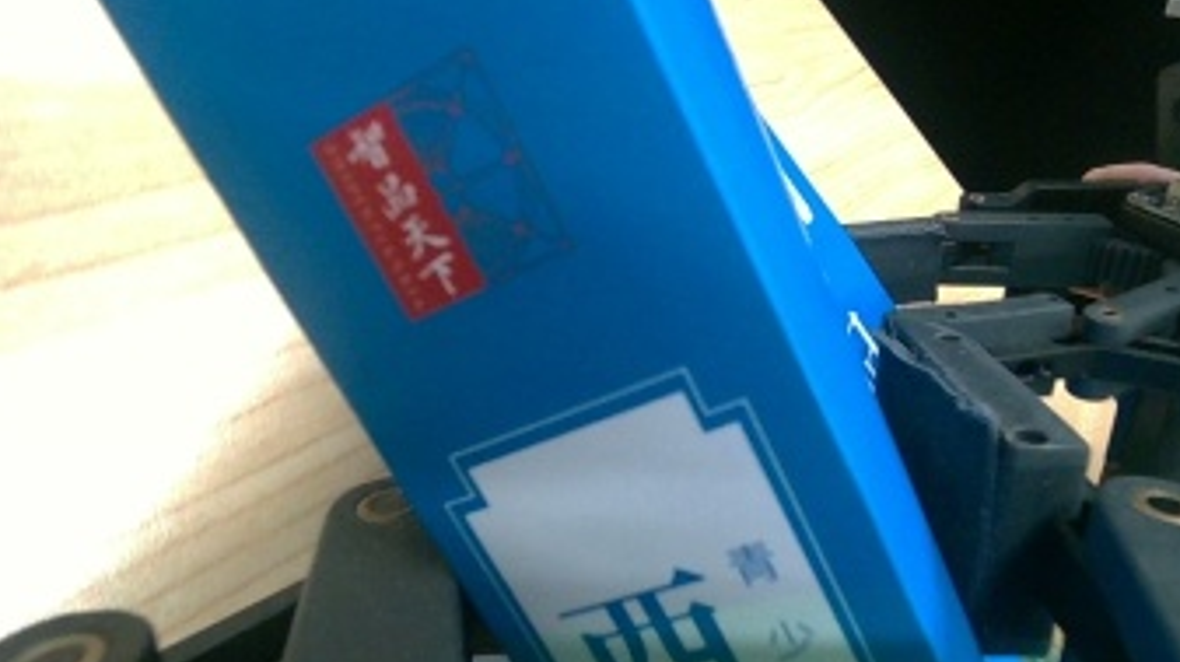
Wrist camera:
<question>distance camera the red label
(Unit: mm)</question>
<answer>around 52 millimetres</answer>
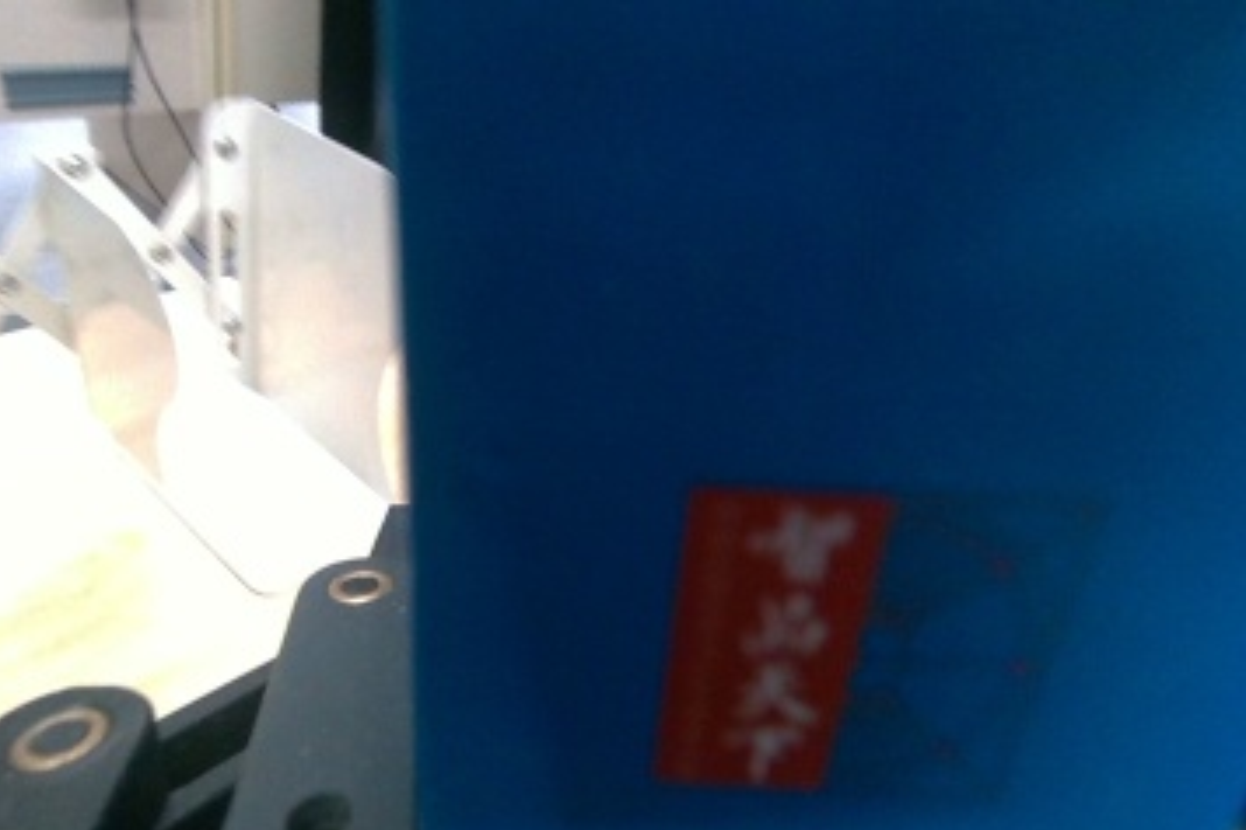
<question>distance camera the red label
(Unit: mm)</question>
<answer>around 48 millimetres</answer>
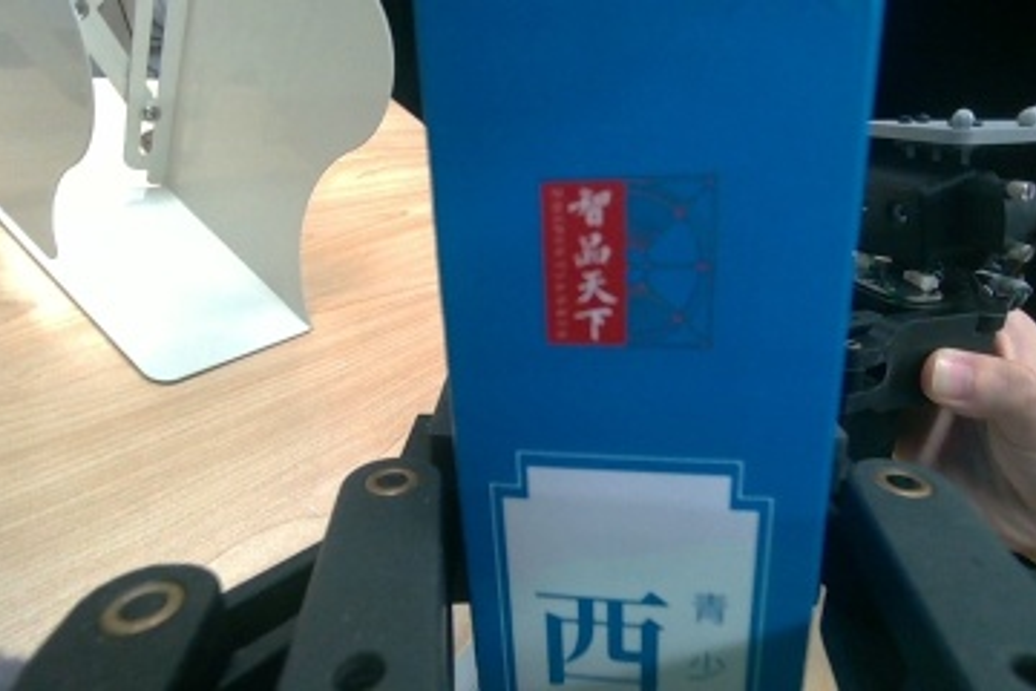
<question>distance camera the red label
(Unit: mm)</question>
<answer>around 55 millimetres</answer>
